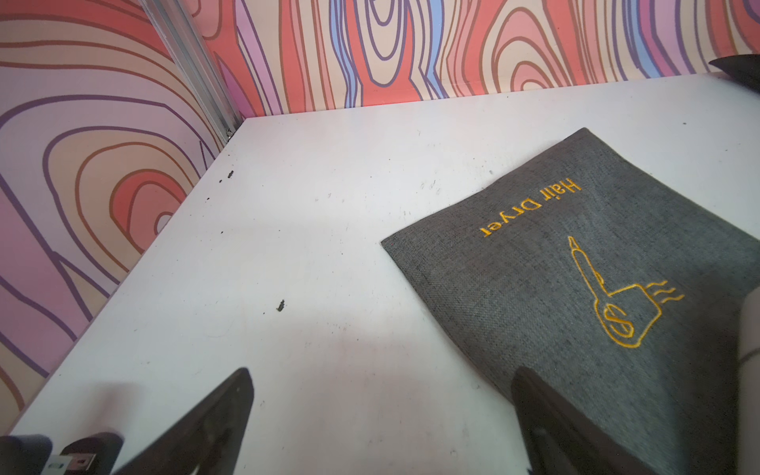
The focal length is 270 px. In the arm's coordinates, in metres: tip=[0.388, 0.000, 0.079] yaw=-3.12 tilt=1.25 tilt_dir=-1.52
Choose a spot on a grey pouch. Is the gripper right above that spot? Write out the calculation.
Grey pouch: at (576, 276)
Where the gripper would land: (394, 427)
Gap right in the image ≈ 0.111 m
Gap up in the image ≈ 0.062 m
Image right, in the arm's axes = (cos(yaw), sin(yaw)) = (cos(-3.12), sin(-3.12)) = (-1.000, -0.022)
Image up, in the arm's axes = (-sin(yaw), cos(yaw)) = (0.022, -1.000)
Move = gap right × image right + gap up × image up = 0.111 × (-1.000, -0.022) + 0.062 × (0.022, -1.000) = (-0.110, -0.064) m
Goal = tip + move = (0.388, 0.000) + (-0.110, -0.064) = (0.278, -0.064) m
Length of the move = √((-0.110)² + (-0.064)²) = 0.127 m
Lined up (within 0.02 m)? 0.127 ≥ 0.02, so no
